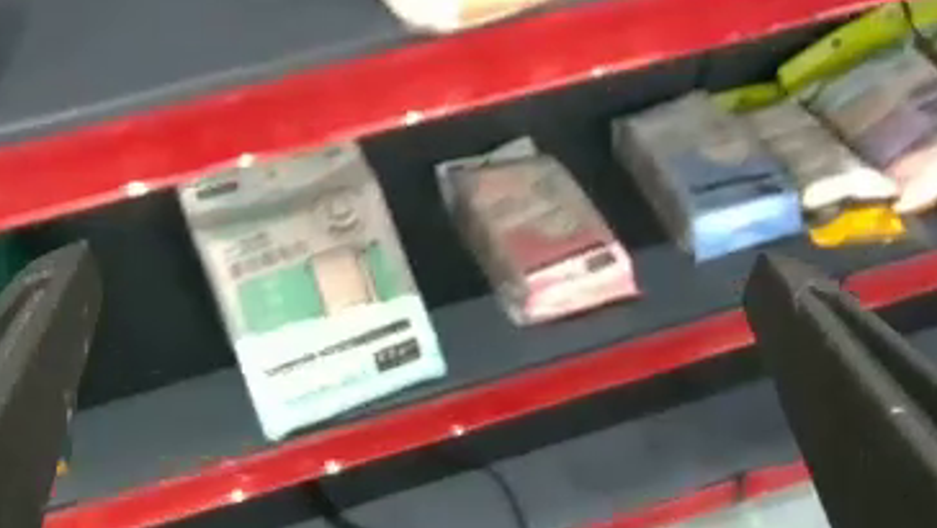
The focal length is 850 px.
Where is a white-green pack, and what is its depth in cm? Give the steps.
Pixel: (328, 325)
Edge pixels: (223, 315), (402, 250)
Size in pixels = sqrt((402 - 223)^2 + (315 - 250)^2) = 190 px
Real size: about 16.4 cm
Depth = focal length * real size / size in pixels = 850 * 16.4 / 190 = 73.4 cm
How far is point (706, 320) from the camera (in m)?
0.801
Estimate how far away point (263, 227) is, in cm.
71.6
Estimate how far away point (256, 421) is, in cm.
72.7
